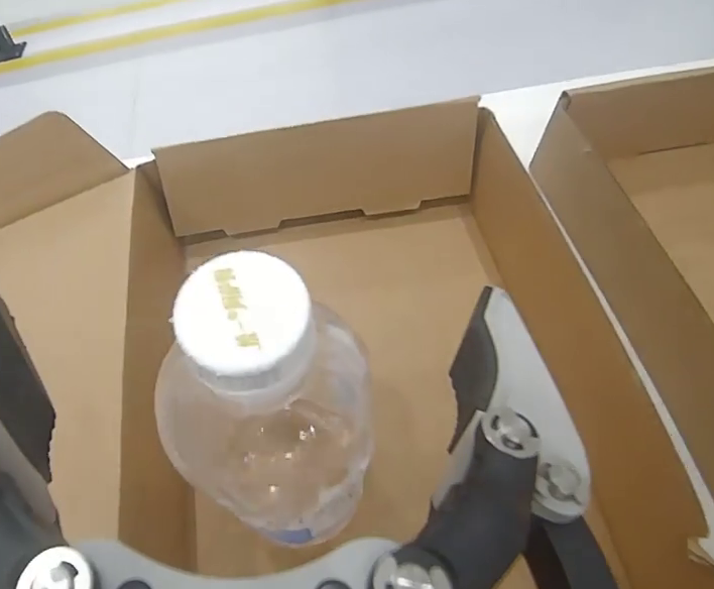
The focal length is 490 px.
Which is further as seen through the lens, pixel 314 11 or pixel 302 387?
pixel 314 11

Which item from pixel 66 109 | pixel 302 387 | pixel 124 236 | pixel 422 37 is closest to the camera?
pixel 302 387

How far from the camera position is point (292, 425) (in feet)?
0.412

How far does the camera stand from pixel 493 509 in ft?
0.272

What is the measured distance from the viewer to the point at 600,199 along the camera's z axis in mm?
295

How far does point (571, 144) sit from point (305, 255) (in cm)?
16.9

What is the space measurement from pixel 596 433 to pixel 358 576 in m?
0.222

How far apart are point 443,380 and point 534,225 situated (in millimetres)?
96

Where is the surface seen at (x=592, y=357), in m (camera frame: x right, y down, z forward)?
(0.106, 0.028, 0.253)

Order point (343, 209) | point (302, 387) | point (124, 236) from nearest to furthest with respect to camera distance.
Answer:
point (302, 387)
point (124, 236)
point (343, 209)

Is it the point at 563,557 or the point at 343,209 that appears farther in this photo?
the point at 343,209

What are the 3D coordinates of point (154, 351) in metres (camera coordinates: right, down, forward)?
(-0.107, 0.032, 0.248)

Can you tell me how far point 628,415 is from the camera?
236mm

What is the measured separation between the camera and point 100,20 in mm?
1889

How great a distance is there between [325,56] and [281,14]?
0.370m

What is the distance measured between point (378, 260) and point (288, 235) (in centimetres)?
6.3

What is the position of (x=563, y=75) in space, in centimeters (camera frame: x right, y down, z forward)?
(66.8, -71.8, 170.9)

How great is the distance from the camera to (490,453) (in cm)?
9.0

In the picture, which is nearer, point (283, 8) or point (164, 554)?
point (164, 554)

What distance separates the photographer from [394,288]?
0.317m

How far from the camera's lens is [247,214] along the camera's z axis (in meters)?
0.319

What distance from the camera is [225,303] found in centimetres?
9.9

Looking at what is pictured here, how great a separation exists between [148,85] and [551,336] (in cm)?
184.7
